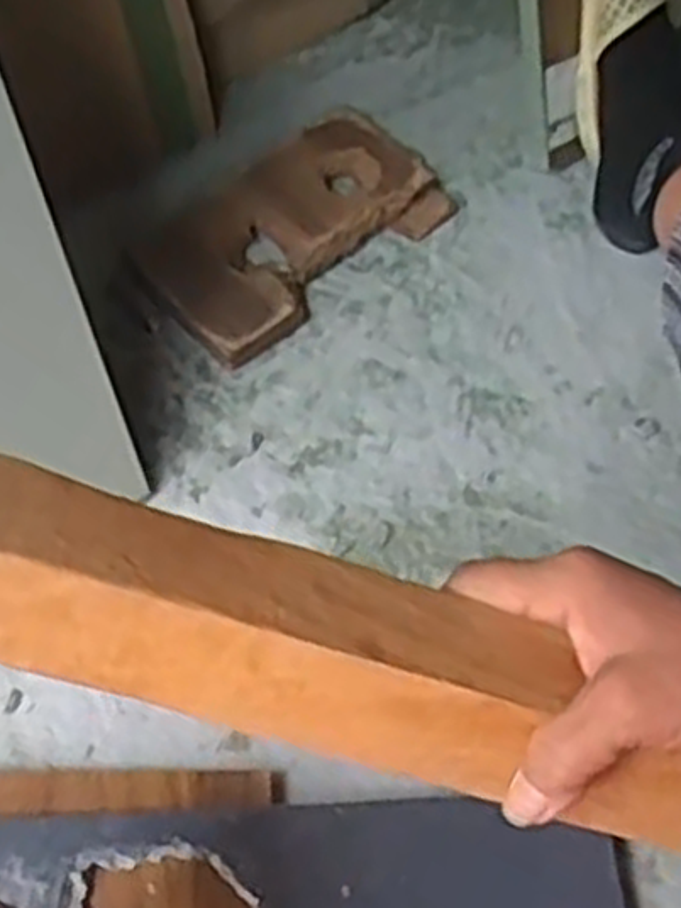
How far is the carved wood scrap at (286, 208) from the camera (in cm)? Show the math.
Opposite edges: (171, 316), (418, 152)
Physical span ≈ 21.6 cm
Apparent span = √((418 - 171)² + (316 - 152)²) = 296 px
Focal length ≈ 1200 px
Depth = focal length × physical span / apparent span = 1200 × 21.6 / 296 = 87.6 cm
